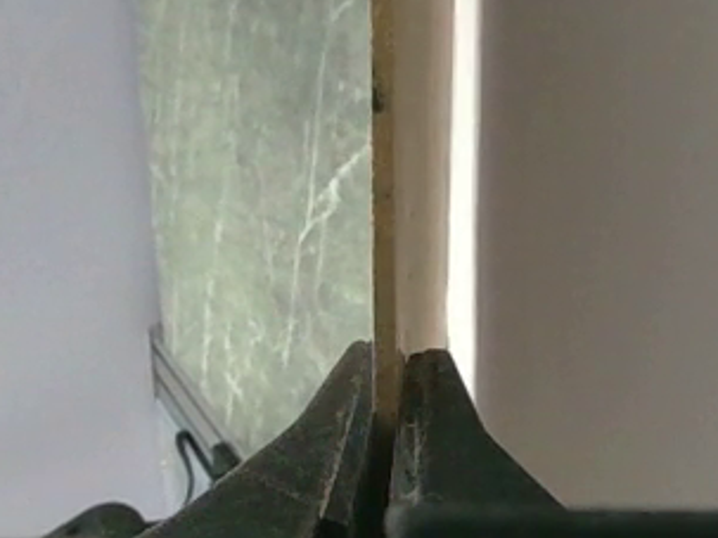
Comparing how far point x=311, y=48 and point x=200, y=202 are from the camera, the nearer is point x=311, y=48.
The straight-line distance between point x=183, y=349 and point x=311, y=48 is 17.2 inches.
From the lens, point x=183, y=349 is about 36.7 inches away.
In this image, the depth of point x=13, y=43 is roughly 34.1 inches.
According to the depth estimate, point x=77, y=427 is 39.9 inches from the camera.
